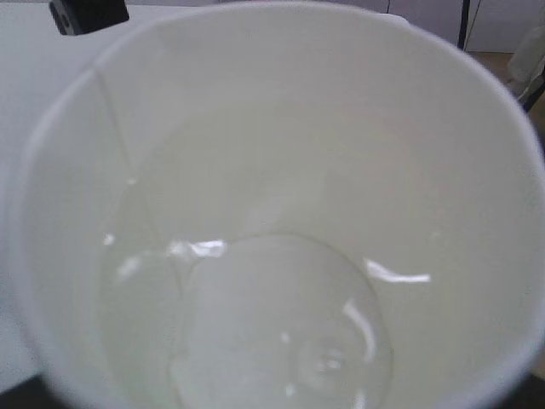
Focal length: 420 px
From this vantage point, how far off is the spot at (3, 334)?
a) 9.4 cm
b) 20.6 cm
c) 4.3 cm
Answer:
b
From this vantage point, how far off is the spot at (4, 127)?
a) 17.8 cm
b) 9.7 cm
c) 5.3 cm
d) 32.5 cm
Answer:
d
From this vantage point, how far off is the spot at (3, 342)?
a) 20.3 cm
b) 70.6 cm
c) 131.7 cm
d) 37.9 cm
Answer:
a
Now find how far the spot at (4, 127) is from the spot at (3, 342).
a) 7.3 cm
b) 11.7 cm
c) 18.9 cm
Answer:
c
